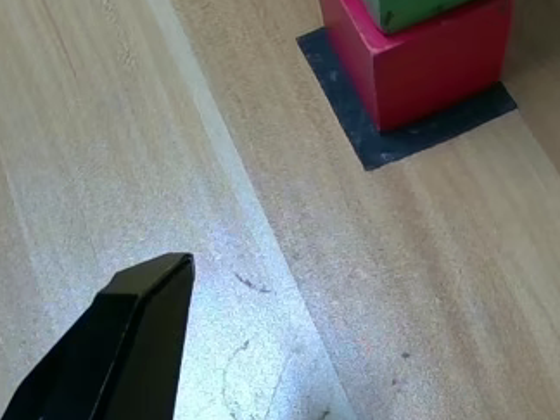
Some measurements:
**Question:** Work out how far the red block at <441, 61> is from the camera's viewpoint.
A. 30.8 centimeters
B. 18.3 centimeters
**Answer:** B

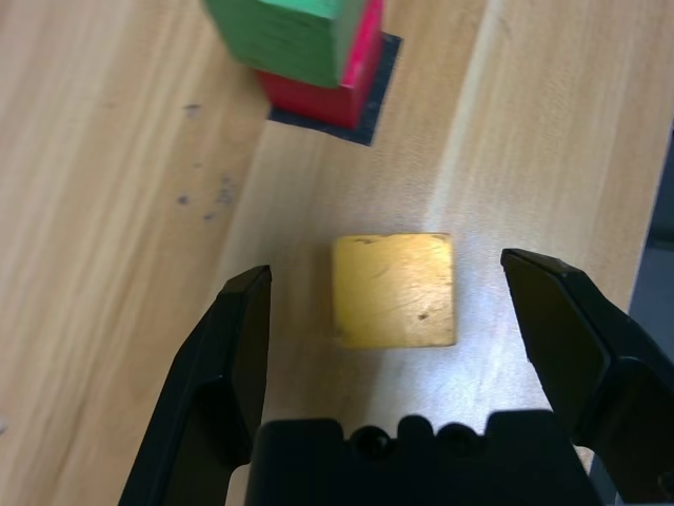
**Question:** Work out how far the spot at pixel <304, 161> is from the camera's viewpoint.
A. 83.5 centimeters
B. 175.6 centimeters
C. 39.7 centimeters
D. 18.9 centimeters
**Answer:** D

